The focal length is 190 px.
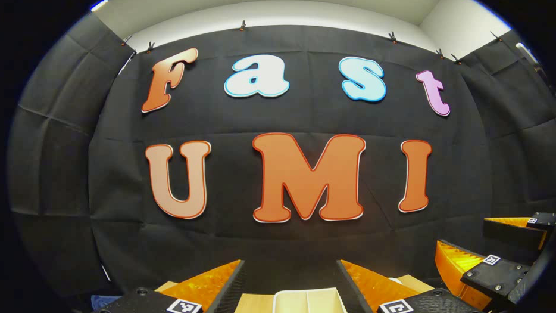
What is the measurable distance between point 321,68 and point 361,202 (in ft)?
1.891

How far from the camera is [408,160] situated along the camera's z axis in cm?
59.2

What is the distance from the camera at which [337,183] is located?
0.594 m

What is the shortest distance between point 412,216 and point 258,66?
2.932 ft

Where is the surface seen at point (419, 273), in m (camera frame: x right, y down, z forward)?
(0.670, 0.612, 0.539)

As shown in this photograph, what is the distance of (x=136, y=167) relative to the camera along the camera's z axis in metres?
0.637

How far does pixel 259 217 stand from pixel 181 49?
905mm

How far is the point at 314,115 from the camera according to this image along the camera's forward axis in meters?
0.627

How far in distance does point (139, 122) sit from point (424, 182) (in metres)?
1.208

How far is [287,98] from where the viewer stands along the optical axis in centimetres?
63.6

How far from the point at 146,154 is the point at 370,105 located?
0.884 metres

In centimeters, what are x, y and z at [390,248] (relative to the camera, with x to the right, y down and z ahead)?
(43.7, 39.8, 56.0)

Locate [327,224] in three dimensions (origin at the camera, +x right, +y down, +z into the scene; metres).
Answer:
(0.166, 0.260, 0.591)

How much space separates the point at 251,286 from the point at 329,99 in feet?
2.857

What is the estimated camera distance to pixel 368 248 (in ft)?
1.859

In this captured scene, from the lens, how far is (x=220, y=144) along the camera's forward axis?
0.625m

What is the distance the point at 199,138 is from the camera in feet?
2.063

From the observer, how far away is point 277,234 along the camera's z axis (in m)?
0.596
